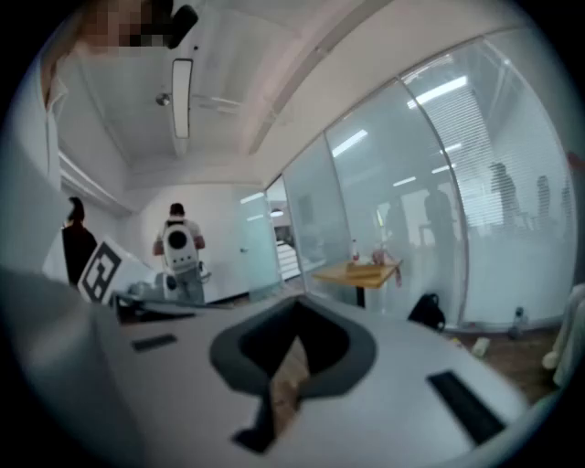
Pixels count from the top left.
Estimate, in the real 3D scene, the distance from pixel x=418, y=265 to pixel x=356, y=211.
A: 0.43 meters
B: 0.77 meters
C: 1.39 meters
B
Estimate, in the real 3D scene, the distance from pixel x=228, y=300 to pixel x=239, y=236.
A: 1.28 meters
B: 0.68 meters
A
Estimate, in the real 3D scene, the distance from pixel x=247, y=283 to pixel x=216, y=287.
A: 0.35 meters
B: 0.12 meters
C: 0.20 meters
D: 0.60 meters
D
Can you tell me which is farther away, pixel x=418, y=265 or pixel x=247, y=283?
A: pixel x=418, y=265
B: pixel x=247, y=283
B
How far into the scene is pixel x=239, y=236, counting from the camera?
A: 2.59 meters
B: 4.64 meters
A
